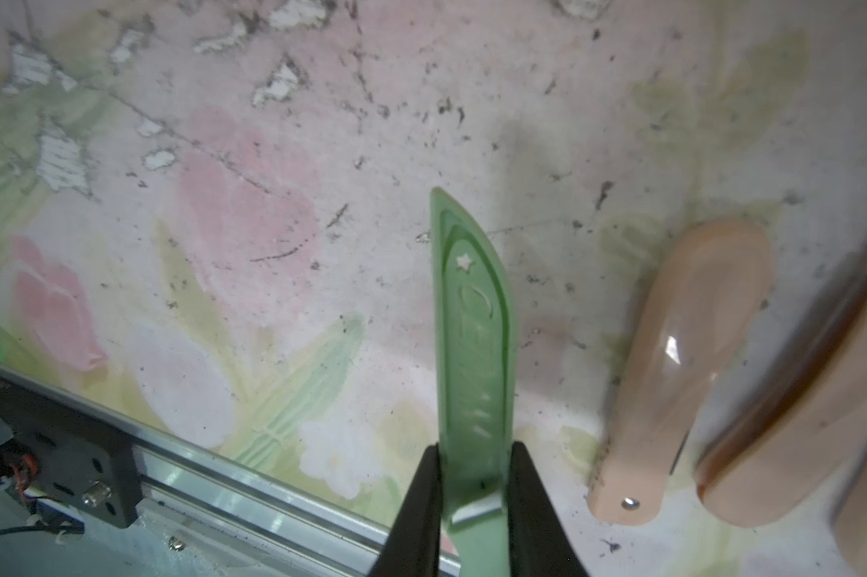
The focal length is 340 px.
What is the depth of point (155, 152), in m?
0.12
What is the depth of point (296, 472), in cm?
16.2
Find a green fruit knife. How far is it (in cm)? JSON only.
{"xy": [475, 331], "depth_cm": 8.0}
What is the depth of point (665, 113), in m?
0.08
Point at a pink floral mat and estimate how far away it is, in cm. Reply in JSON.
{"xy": [286, 197], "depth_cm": 11.0}
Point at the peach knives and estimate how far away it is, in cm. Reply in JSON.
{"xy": [690, 351], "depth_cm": 8.8}
